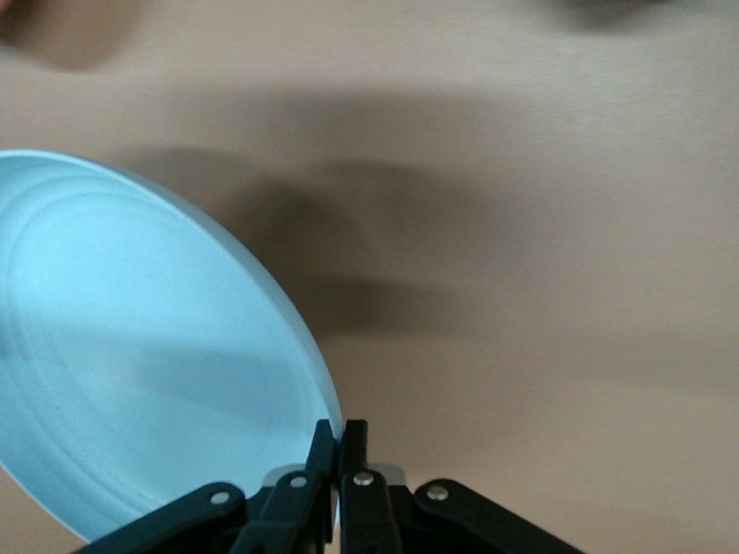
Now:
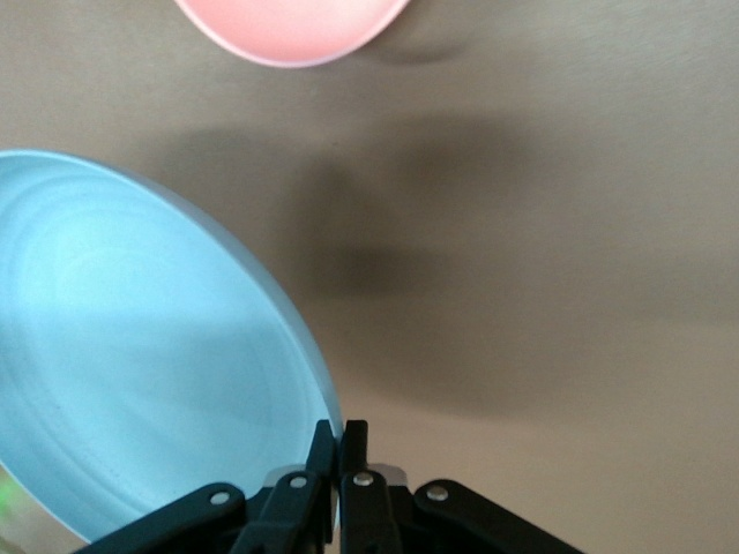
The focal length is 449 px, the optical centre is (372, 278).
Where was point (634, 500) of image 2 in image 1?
hidden
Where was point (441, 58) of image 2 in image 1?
[86, 67]
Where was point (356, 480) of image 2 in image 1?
on the gripper
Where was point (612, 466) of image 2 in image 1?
hidden
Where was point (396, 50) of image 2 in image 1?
[45, 53]
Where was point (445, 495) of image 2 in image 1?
on the gripper
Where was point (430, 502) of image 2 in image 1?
on the gripper
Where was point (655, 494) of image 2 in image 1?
hidden
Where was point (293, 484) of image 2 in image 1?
on the gripper
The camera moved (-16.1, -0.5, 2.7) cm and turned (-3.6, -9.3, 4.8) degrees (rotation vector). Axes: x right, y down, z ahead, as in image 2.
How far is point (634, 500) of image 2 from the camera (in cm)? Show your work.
Match in image 1: hidden, so can't triangulate
Estimated depth ≈ 31.2 cm
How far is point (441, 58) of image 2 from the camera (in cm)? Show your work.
Match in image 1: (86, 67)
Lens distortion: small
Corrected for the turn = (86, 67) rotated by (3.6, 9.3, -4.8) degrees = (157, 72)
Shift in x = 157 - 441 = -284 px
Pixels from centre = 157 - 372 = -215 px
Depth = (focal length × move right - pixels from centre × move ahead) / shift = (449 × (-16.1) - (-215) × 2.7) / (-284) = (-7228.9 - (-580.5)) / (-284) = -6648.4 / (-284) = 23.4 cm
